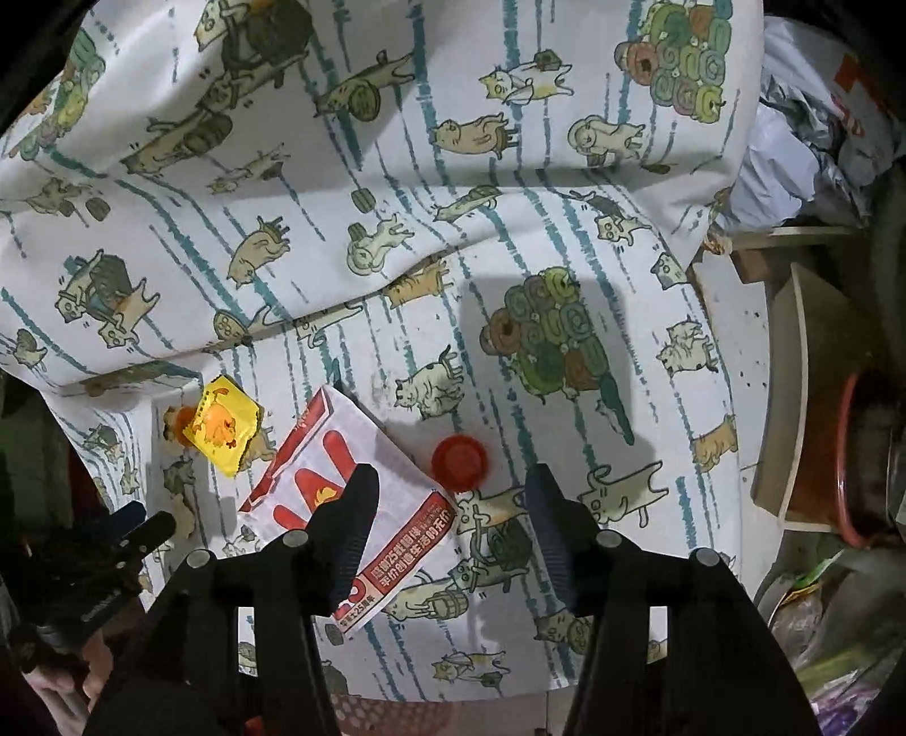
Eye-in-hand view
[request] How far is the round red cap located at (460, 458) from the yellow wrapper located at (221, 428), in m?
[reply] My estimate is 0.172 m.
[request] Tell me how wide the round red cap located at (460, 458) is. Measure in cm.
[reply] It's about 2.9 cm across.
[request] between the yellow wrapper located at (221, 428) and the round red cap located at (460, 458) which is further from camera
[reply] Farther: the yellow wrapper
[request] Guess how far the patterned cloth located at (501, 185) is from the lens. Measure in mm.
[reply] 186 mm.
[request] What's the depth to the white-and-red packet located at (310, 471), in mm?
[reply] 196 mm, roughly.
